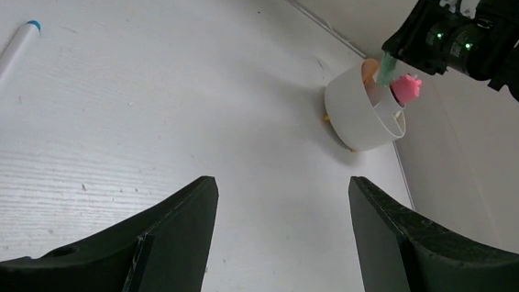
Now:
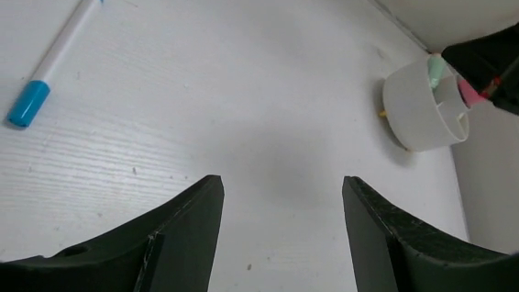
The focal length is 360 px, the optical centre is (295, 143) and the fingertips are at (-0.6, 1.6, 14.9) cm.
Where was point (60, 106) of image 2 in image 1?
[3, 130]
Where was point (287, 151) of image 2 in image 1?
[236, 159]
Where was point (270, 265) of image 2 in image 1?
[226, 267]
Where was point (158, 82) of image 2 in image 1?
[102, 102]
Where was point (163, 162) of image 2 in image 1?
[112, 178]
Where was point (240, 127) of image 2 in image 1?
[188, 139]
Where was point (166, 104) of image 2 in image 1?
[111, 122]
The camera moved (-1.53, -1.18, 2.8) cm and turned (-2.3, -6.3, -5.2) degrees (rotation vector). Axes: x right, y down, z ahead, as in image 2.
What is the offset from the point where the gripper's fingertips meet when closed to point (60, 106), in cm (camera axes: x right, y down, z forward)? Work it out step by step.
Match in image 1: (3, 130)
Lens distortion: small
Corrected for the turn = (3, 130) rotated by (2.3, 6.3, 5.2) degrees = (65, 94)
Shift in y = 94 - 106 = -12 px
Pixels from centre = 94 - 143 = -49 px
Depth = (focal length × move down - pixels from centre × move ahead) / shift = (360 × (-1.18) - (-49) × 2.8) / (-12) = (-424.8 - (-137.2)) / (-12) = -287.6 / (-12) = 24.0 cm
Right of the camera ≈ -15.9 cm
Down from the camera ≈ -2.6 cm
Offset = (right, down, depth) - fingertips = (-15.9, -2.6, 24.0) - (-0.6, 1.6, 14.9) = (-15.3, -4.2, 9.1) cm
Is that point where the fingertips would close? no
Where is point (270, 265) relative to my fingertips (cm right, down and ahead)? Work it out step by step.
Match in image 1: (226, 267)
Lens distortion: small
Corrected for the turn = (226, 267) rotated by (2.3, 6.3, 5.2) degrees = (257, 244)
Shift in y = 244 - 265 = -21 px
Pixels from centre = 244 - 143 = 101 px
Depth = (focal length × move down - pixels from centre × move ahead) / shift = (360 × (-1.18) - 101 × 2.8) / (-21) = (-424.8 - 282.8) / (-21) = -707.6 / (-21) = 33.7 cm
Right of the camera = (x - centre x) × depth / focal length = (270 - 295) × 33.7 / 360 = -2.3 cm
Down from the camera = (y - centre y) × depth / focal length = (265 - 143) × 33.7 / 360 = 11.4 cm
Offset = (right, down, depth) - fingertips = (-2.3, 11.4, 33.7) - (-0.6, 1.6, 14.9) = (-1.7, 9.8, 18.8) cm
Is that point where the fingertips would close? no
